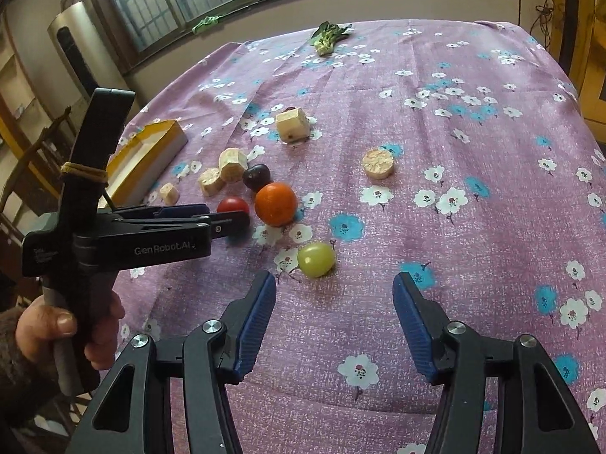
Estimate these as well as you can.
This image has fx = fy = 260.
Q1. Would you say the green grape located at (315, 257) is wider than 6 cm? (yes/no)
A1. no

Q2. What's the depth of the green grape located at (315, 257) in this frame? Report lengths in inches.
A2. Looks like 6.9 in.

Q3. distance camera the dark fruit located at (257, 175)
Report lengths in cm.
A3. It's about 24.0 cm away.

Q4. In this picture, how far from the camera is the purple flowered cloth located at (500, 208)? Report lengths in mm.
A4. 177 mm from the camera.

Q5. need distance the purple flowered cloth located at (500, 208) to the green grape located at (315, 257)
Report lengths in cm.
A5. I'd say 15.1 cm.

